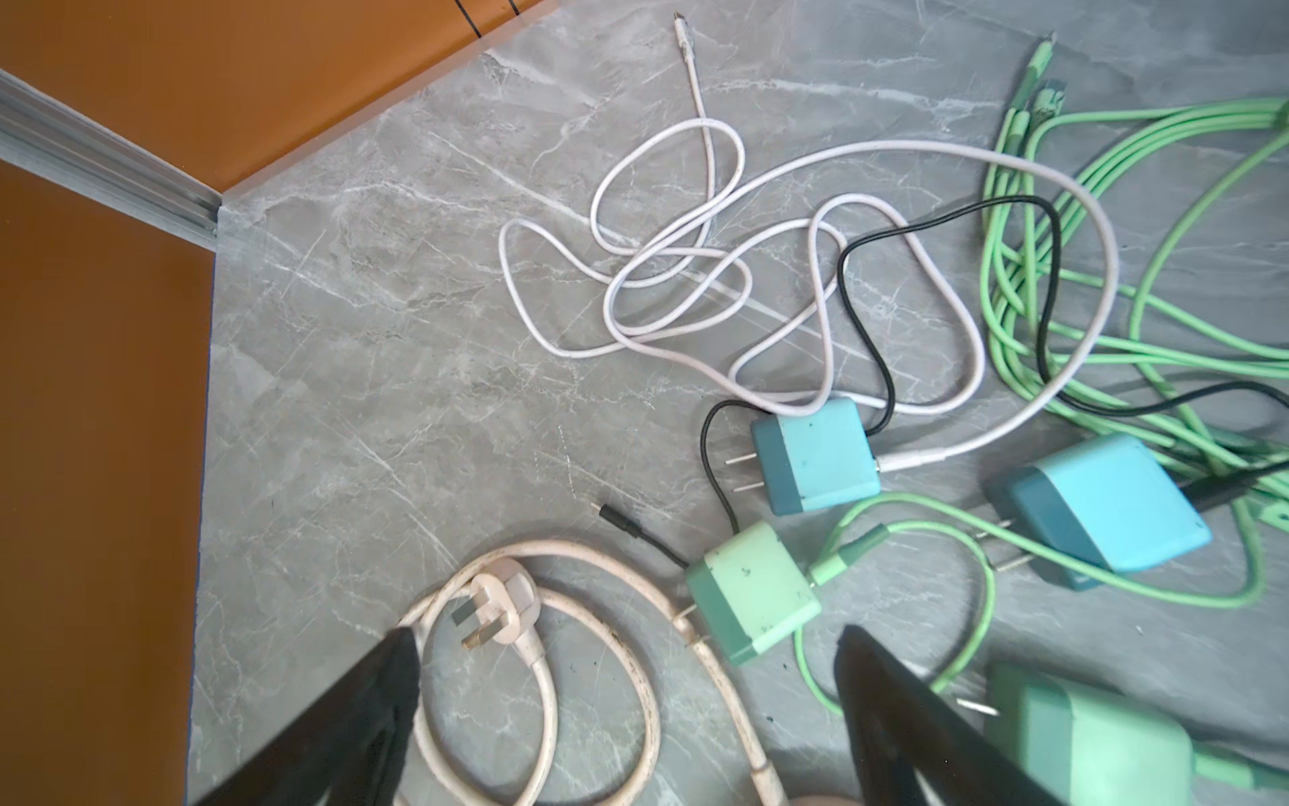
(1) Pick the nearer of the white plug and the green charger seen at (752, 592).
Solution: The green charger
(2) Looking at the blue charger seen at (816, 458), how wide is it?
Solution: Roughly 4.4 cm
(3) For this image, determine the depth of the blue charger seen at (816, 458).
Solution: Roughly 19.3 cm
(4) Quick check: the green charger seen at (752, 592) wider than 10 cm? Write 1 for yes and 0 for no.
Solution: 0
